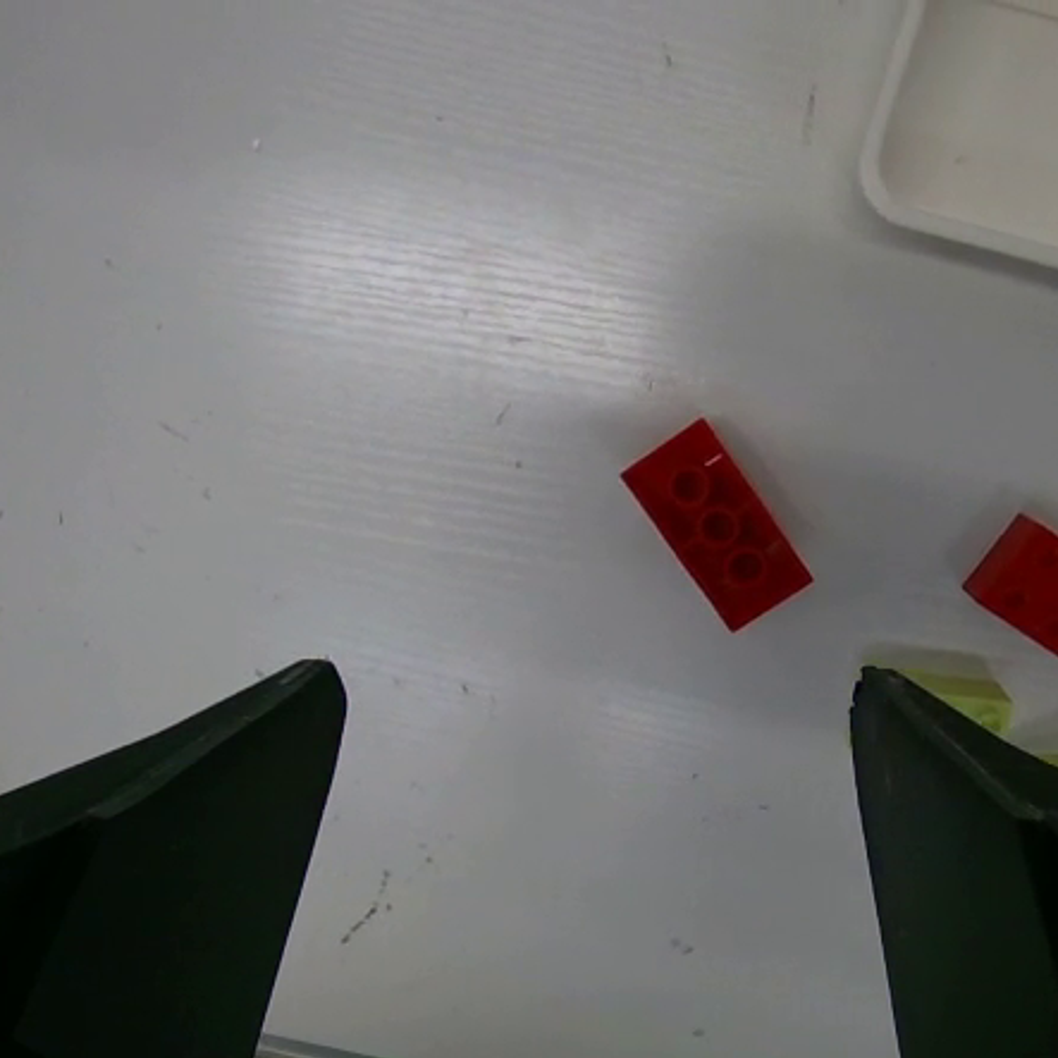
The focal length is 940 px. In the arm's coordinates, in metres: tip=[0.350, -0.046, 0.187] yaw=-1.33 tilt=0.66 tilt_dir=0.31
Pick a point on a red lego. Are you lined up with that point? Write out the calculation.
Red lego: at (691, 483)
Where the gripper would land, going straight down: (629, 517)
Error right in the picture ≈ 0.020 m
Error up in the picture ≈ 0.014 m
Picture right, in the arm's axes = (cos(yaw), sin(yaw)) = (cos(-1.33), sin(-1.33)) = (0.238, -0.971)
Picture up, in the arm's axes = (-sin(yaw), cos(yaw)) = (0.971, 0.238)
Move = error right · picture right + error up · picture up = 0.020 · (0.238, -0.971) + 0.014 · (0.971, 0.238) = (0.018, -0.016) m
Target = tip + move = (0.350, -0.046) + (0.018, -0.016) = (0.368, -0.062) m
Distance to move = √(0.018² + (-0.016)²) = 0.024 m
Lined up (within 0.02 m)? 0.024 ≥ 0.02, so no
